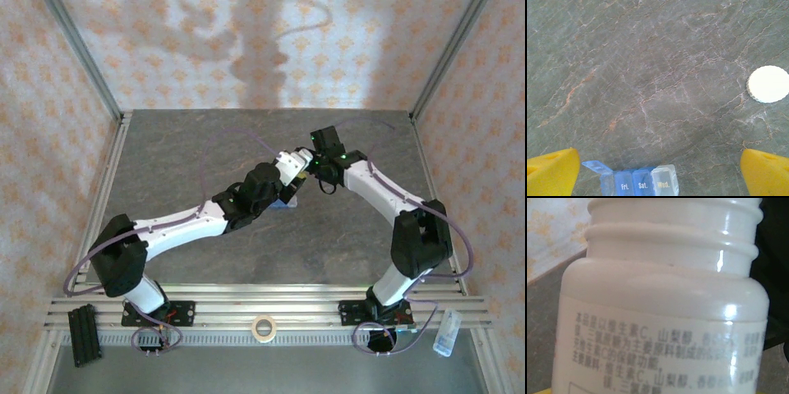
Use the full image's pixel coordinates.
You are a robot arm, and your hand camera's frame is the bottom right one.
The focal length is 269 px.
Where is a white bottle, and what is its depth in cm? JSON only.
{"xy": [661, 300], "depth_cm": 4.8}
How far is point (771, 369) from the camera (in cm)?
32.8
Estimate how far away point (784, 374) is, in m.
0.320
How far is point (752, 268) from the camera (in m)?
0.096
